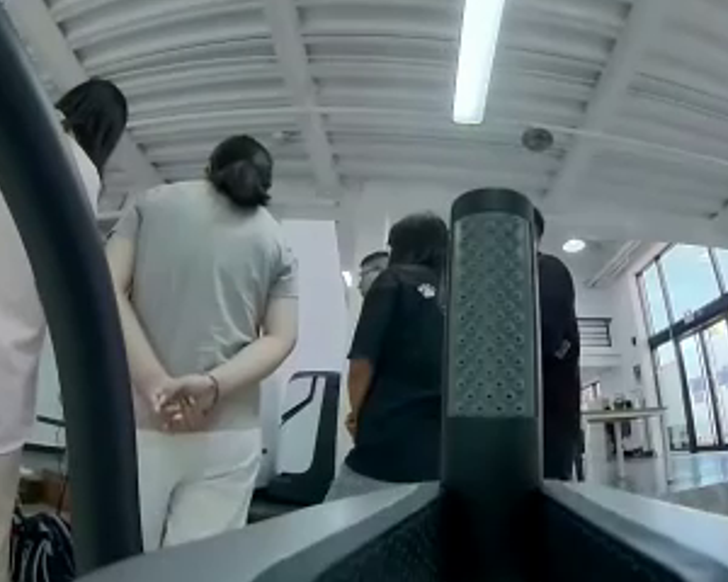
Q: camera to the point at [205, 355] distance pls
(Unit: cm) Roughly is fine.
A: Somewhere near 73cm.
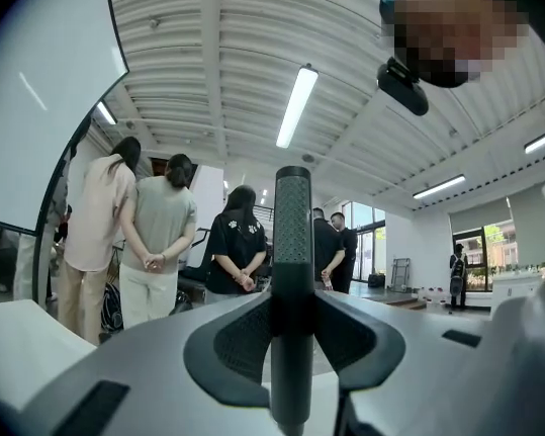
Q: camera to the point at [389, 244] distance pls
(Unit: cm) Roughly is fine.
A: Somewhere near 426cm.
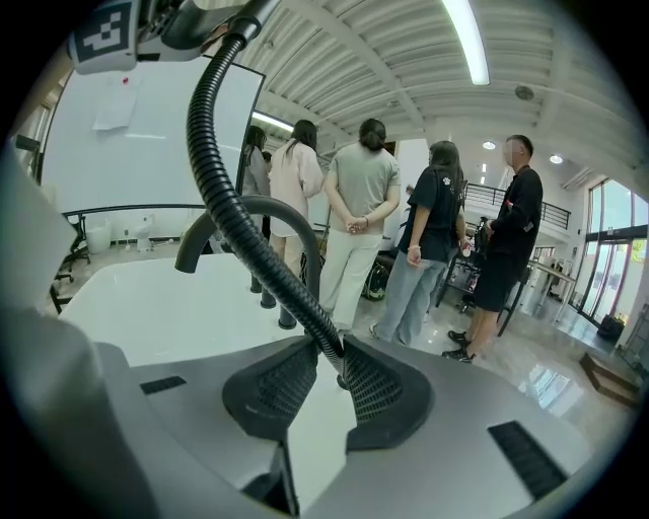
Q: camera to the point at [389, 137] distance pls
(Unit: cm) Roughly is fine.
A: Somewhere near 228cm.
